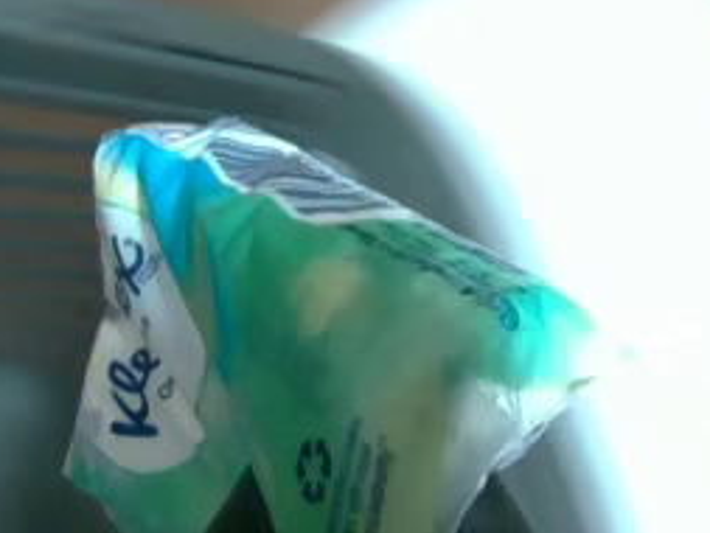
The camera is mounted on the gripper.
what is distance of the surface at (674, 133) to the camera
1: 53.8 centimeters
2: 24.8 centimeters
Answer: 1
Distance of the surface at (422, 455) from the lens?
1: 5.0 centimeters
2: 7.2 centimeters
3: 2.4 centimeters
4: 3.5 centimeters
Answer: 2
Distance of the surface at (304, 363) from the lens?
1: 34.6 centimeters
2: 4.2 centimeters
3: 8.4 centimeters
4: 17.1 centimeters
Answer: 3
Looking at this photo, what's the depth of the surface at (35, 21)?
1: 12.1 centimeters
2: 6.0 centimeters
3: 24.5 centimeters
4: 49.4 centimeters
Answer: 3
